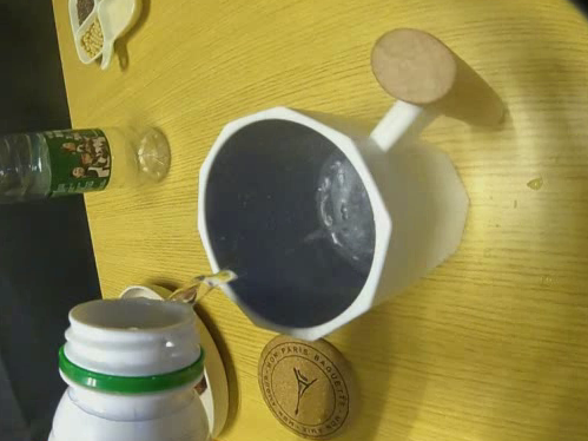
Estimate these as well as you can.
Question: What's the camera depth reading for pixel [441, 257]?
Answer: approximately 14.8 cm

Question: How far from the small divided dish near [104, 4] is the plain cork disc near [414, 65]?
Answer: approximately 44.5 cm

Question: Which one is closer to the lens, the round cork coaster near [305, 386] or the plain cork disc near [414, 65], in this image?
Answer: the plain cork disc

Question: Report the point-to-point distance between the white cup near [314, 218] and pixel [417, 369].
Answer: approximately 10.6 cm

